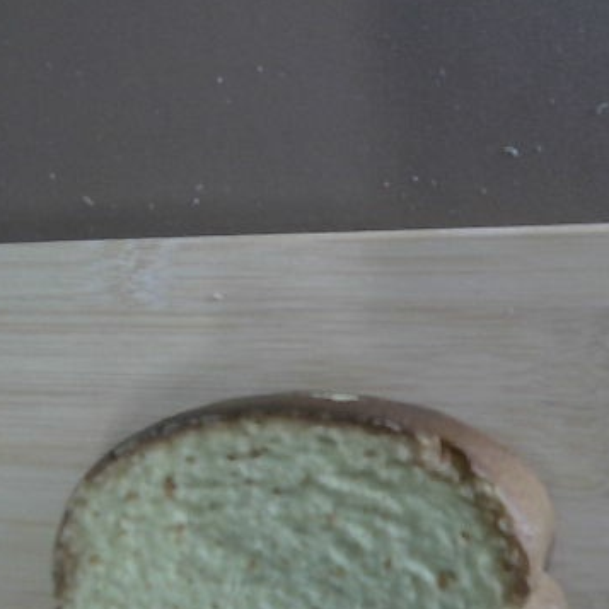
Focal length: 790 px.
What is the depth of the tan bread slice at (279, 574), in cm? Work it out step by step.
True size ≈ 10.5 cm
Edges: (53, 574), (548, 574)
Size in the image = 548 − 53 = 495 px
Distance = focal length × true size ÷ size in the image = 790 × 10.5 ÷ 495 = 16.8 cm
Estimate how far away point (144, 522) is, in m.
0.16
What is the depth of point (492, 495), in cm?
14.5
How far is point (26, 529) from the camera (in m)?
0.19
